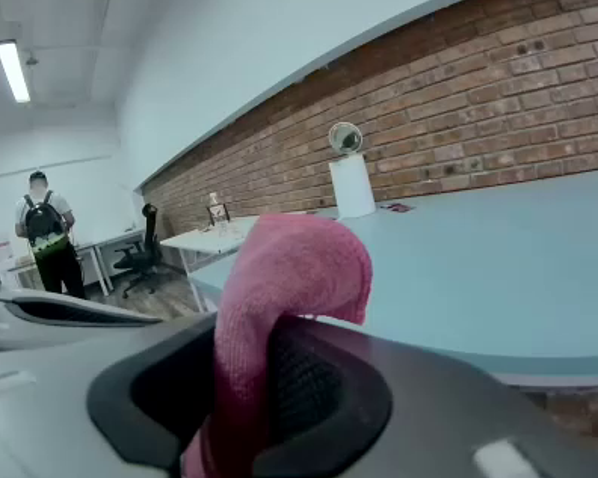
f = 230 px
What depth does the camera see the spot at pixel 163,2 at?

Roughly 113.9 centimetres

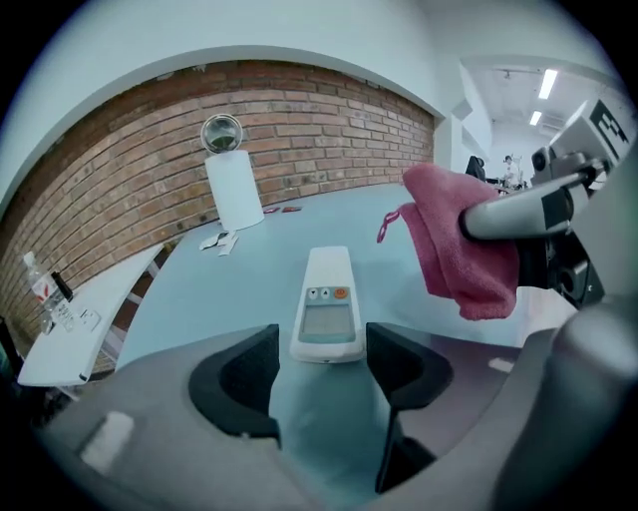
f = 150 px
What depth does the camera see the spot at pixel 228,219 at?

Roughly 39.2 centimetres

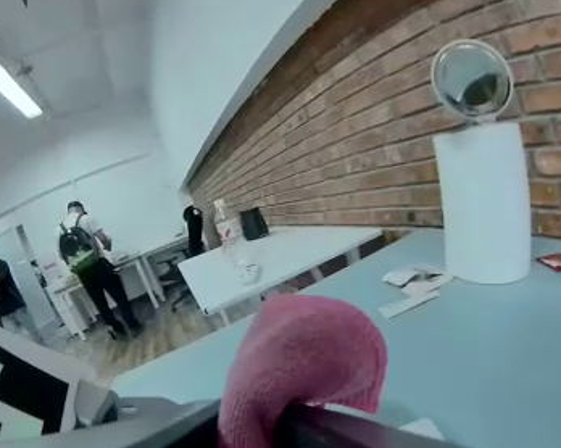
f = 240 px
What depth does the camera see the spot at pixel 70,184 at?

Roughly 296.9 centimetres

